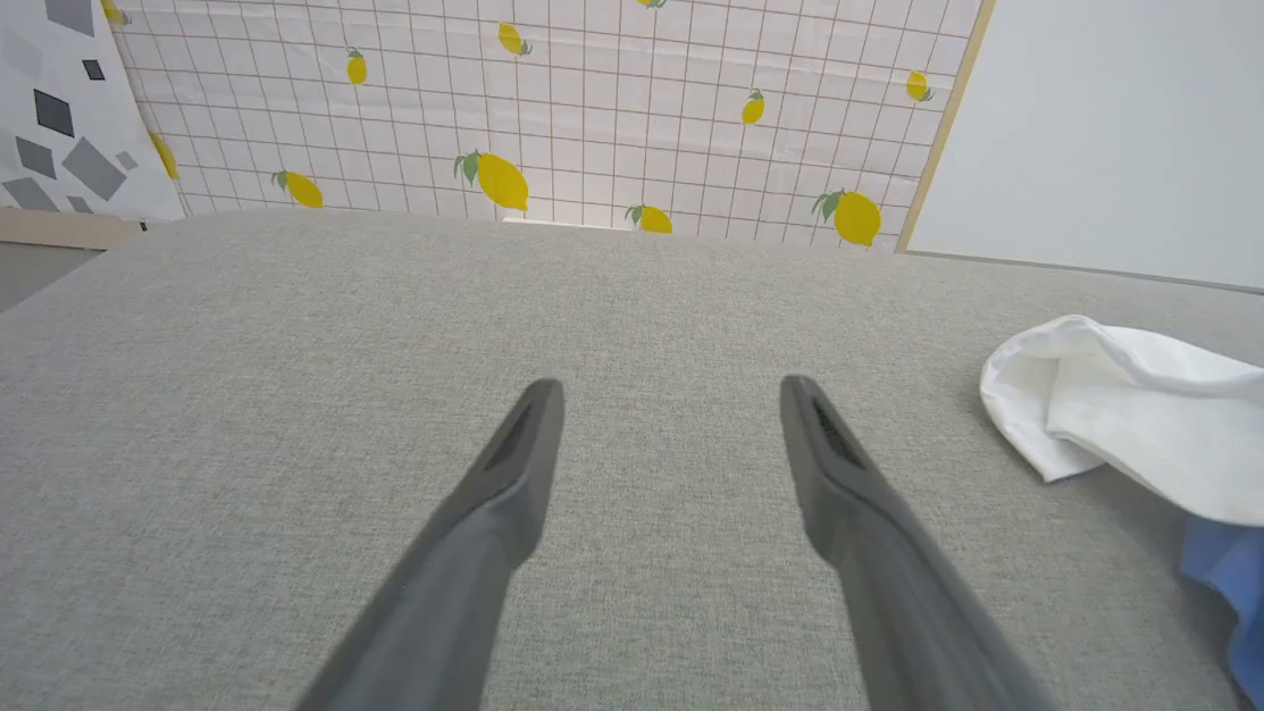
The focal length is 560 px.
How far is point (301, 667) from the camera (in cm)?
15.8
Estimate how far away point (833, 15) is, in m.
0.760
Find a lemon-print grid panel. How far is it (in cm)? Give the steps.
Pixel: (563, 81)
Endpoints: (139, 106), (949, 106)
Span in the image = 949 - 139 = 810 px
Real span ≈ 127.0 cm
Distance = focal length · real span / span in the image = 560 · 127.0 / 810 = 87.8 cm
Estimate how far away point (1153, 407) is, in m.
0.230
